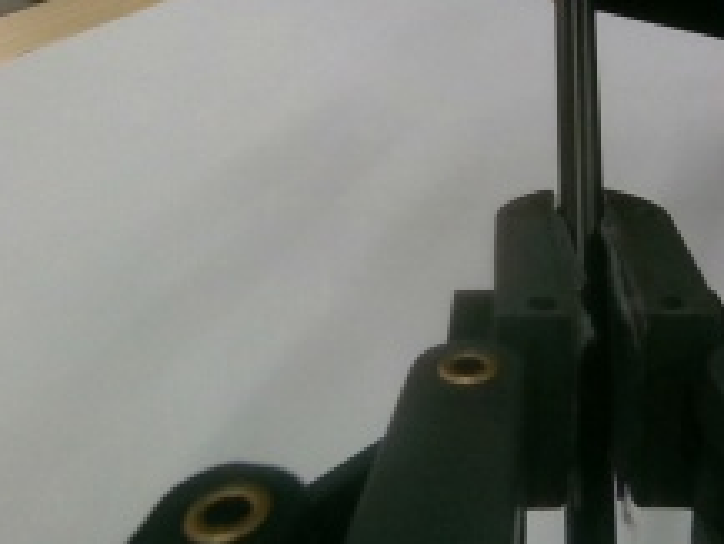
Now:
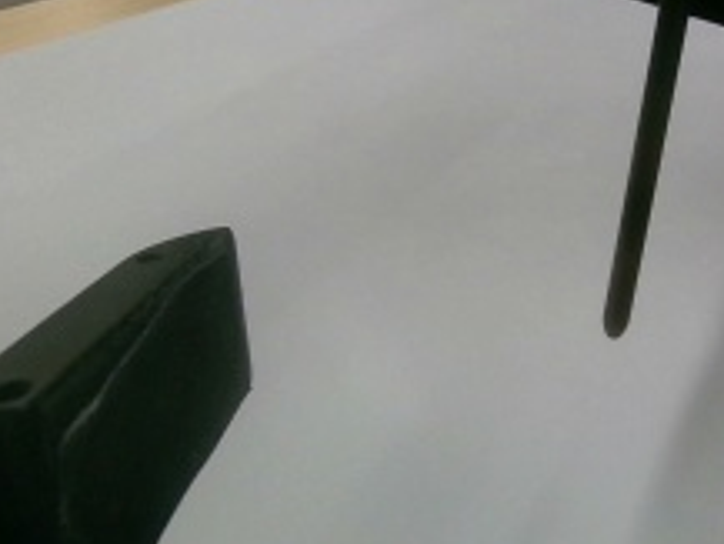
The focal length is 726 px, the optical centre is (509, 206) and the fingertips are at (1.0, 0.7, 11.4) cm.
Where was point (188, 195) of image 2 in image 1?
[92, 245]
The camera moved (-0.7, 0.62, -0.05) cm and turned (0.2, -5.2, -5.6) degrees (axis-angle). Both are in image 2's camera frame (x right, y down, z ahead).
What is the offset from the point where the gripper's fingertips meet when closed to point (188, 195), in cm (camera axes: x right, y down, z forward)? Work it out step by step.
Same point in image 1: (92, 245)
Lens distortion: small, but the shift is too small to rely on once the turn is undone
Depth ≈ 30.5 cm
Right of the camera = (x - centre x) × depth / focal length = (188 - 509) × 30.5 / 726 = -13.5 cm
Down from the camera = (y - centre y) × depth / focal length = (195 - 206) × 30.5 / 726 = -0.5 cm
Offset = (right, down, depth) - fingertips = (-13.5, -0.5, 30.5) - (1.0, 0.7, 11.4) = (-14.5, -1.2, 19.1) cm
Between the fingers? no
